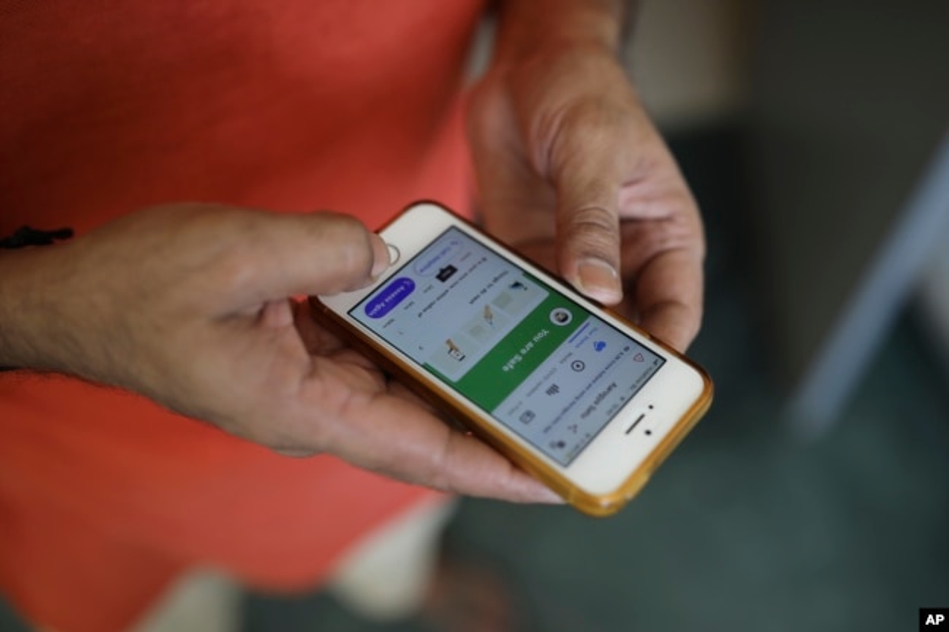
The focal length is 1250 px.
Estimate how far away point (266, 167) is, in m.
0.478
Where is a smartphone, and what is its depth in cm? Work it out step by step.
Position in the image: (523, 358)
Opposite edges: (383, 273), (669, 451)
Span in the image = sqrt((669 - 383)^2 + (451 - 273)^2) = 337 px
Actual span: about 12.0 cm
Distance from the camera = focal length * actual span / span in the image = 1250 * 12.0 / 337 = 44.5 cm
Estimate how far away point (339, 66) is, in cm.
46.4
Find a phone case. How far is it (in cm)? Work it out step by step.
Position in the image: (497, 437)
Opposite edges: (316, 314), (660, 463)
Span in the image = sqrt((660 - 316)^2 + (463 - 314)^2) = 375 px
Actual span: about 12.8 cm
Distance from the camera = focal length * actual span / span in the image = 1250 * 12.8 / 375 = 42.7 cm
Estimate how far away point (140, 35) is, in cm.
41.2
